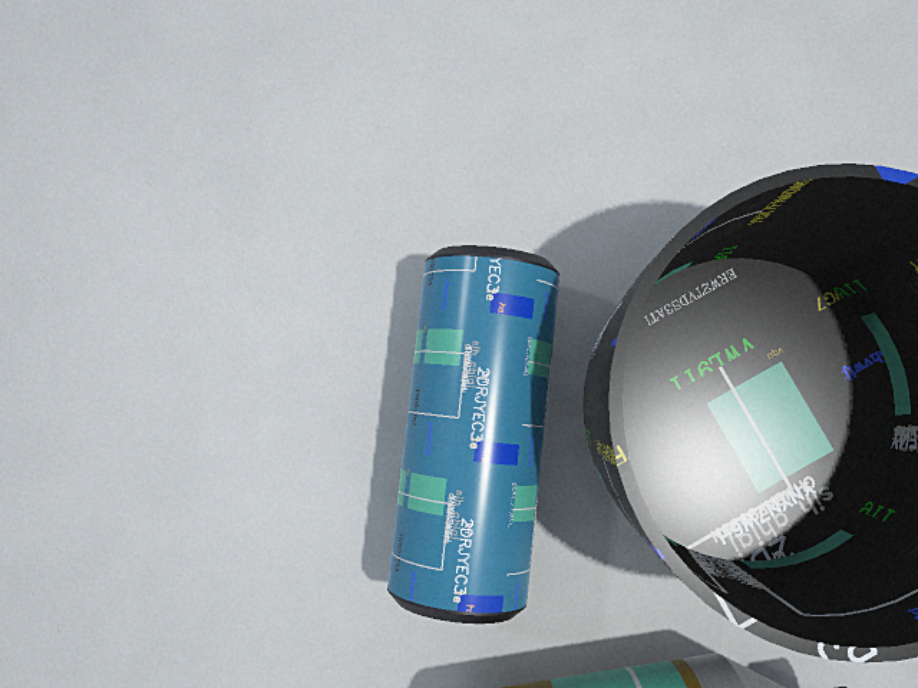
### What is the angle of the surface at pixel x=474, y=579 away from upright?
80°

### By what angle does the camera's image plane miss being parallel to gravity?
85°

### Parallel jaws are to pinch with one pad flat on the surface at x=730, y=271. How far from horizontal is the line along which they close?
90°

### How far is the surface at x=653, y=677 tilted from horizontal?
80°

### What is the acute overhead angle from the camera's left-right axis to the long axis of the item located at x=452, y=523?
84°

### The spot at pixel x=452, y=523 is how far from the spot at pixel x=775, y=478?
14.2cm

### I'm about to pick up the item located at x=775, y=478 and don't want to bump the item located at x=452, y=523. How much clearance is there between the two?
1.5cm

